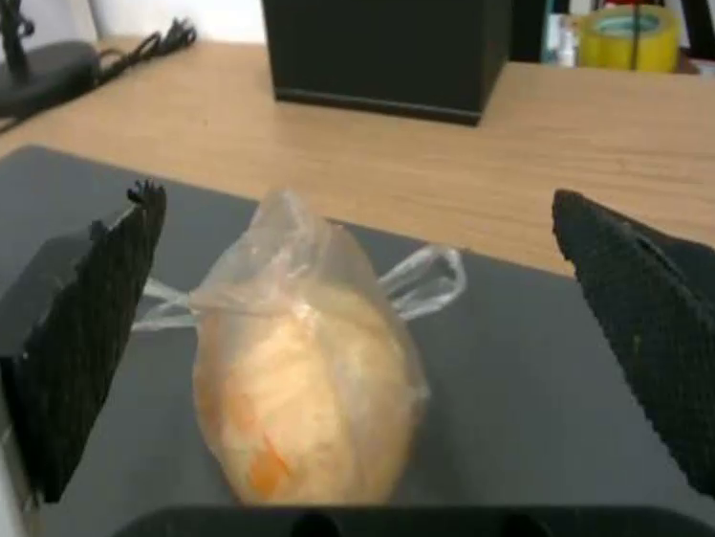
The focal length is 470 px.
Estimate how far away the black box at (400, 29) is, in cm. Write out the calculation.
True size ≈ 21.4 cm
Edge pixels: (267, 37), (509, 24)
Size in pixels = √((509 - 267)² + (37 - 24)²) = 242 px
Depth = focal length · true size / size in pixels = 470 · 21.4 / 242 = 41.6 cm
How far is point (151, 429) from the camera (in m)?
0.21
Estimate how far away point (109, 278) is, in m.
0.10
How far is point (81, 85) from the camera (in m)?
0.51
